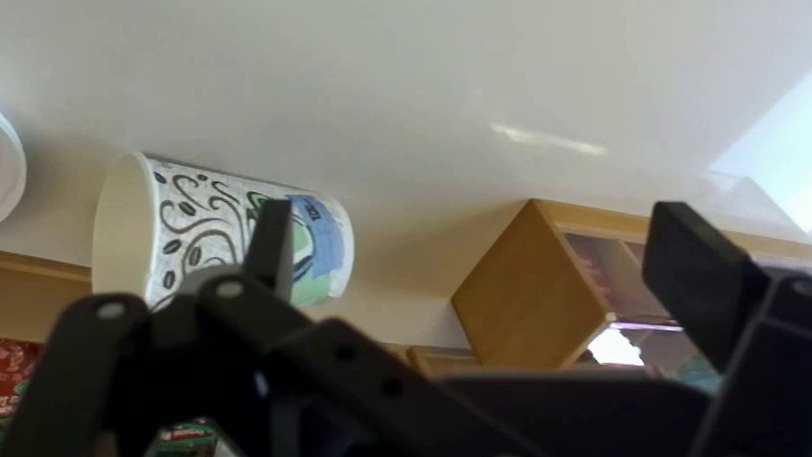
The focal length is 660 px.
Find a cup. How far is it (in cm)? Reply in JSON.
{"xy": [176, 214], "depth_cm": 28.5}
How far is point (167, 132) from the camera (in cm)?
32.4
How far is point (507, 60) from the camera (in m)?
0.351
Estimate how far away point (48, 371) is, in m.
0.093
